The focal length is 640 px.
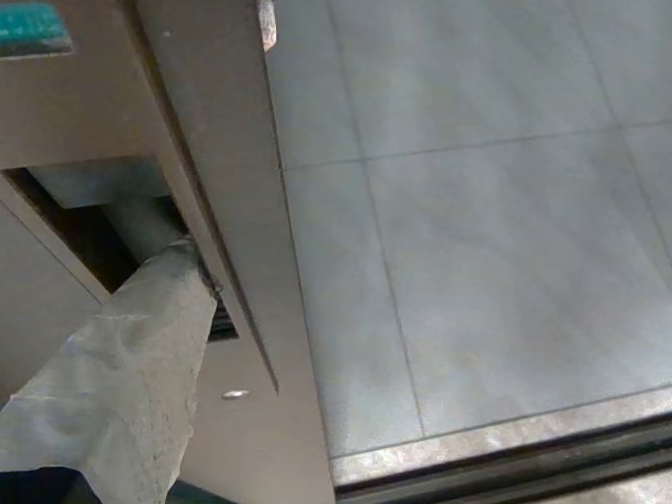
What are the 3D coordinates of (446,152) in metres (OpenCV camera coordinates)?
(0.238, -0.212, 1.367)

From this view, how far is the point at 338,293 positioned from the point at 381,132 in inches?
14.89

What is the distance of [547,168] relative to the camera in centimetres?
135.5

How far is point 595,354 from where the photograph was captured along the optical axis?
1.184 meters

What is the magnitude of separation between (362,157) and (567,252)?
0.470 meters

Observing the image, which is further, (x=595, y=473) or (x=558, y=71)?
(x=558, y=71)

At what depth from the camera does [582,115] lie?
1.409 metres

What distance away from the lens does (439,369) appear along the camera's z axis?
1175mm

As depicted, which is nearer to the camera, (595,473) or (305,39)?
(595,473)

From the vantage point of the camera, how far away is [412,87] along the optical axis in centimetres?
142.9

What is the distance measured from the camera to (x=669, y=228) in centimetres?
129.5

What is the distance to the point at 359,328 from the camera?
120.6 cm

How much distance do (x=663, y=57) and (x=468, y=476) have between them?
110.0cm

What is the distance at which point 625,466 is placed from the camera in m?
1.050

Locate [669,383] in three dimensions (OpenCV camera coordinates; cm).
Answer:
(64.4, 25.3, 115.4)

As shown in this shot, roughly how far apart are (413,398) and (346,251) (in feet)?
1.037

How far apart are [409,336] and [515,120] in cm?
55.9

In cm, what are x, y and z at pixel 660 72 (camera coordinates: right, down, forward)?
(77.1, -43.0, 145.9)

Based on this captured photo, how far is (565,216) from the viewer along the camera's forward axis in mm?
1308

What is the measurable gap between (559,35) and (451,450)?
39.65 inches
